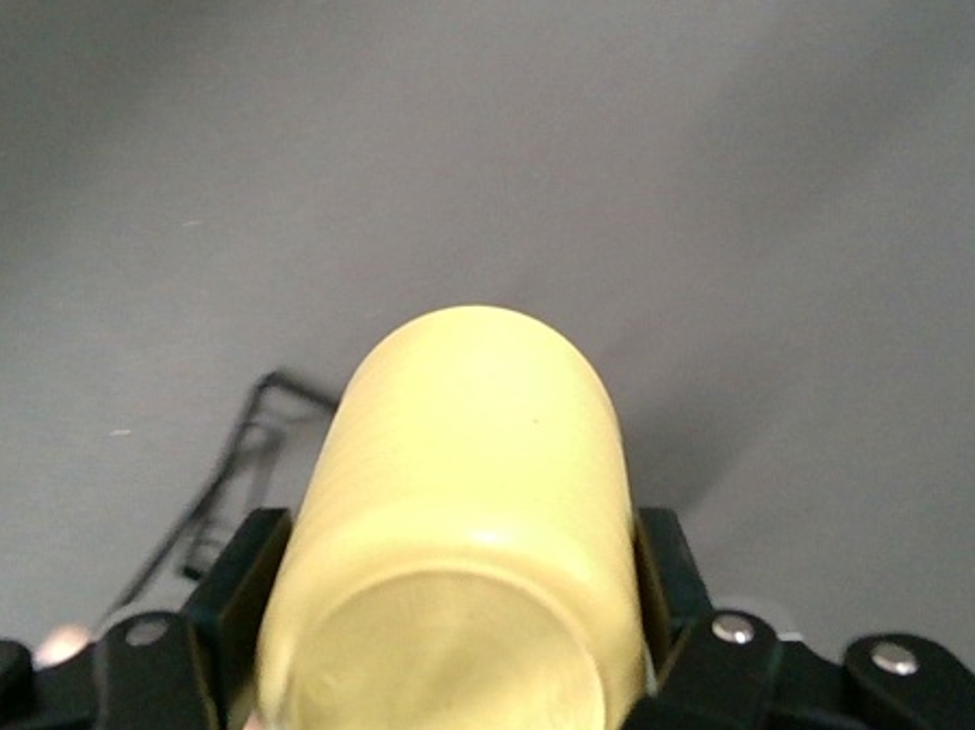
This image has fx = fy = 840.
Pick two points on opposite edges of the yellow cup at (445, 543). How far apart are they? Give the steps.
Real span ≈ 5.5 cm
Endpoints: (292, 543), (630, 543)
Span in pixels = 630 - 292 = 338 px
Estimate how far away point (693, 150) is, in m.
0.46
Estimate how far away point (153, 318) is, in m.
0.46
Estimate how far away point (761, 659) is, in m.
0.11
